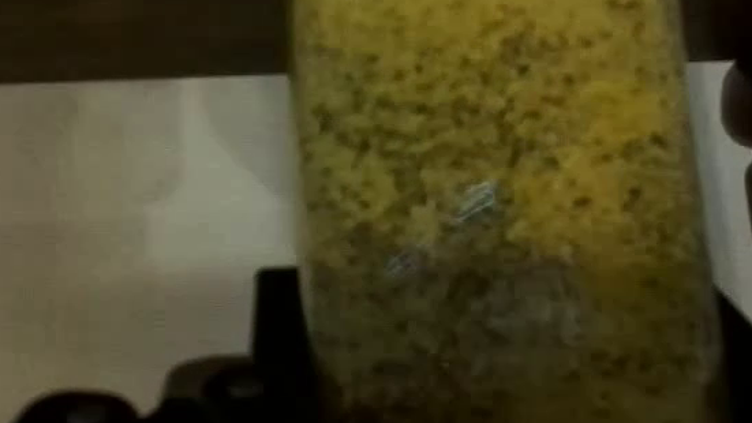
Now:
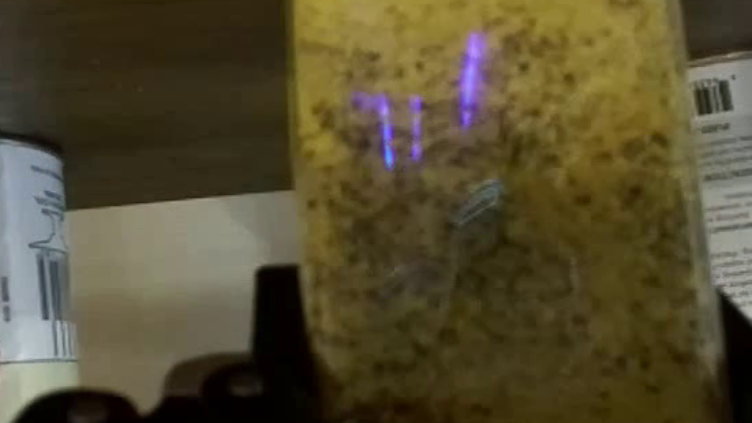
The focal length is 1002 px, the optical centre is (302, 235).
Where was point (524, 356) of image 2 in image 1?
moved
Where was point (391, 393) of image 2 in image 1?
moved
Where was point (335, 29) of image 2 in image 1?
moved
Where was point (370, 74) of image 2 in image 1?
moved
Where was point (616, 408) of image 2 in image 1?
moved
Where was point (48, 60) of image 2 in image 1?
out of view
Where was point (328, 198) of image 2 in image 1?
moved
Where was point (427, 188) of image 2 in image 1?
moved
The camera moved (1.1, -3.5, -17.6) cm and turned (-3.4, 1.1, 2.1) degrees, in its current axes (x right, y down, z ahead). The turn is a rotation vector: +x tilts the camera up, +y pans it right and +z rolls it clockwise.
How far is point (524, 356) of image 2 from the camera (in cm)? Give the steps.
Match in image 1: it moved, so can't triangulate
Depth ≈ 13.1 cm
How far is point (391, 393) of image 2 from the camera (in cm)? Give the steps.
Match in image 1: it moved, so can't triangulate
Depth ≈ 13.0 cm
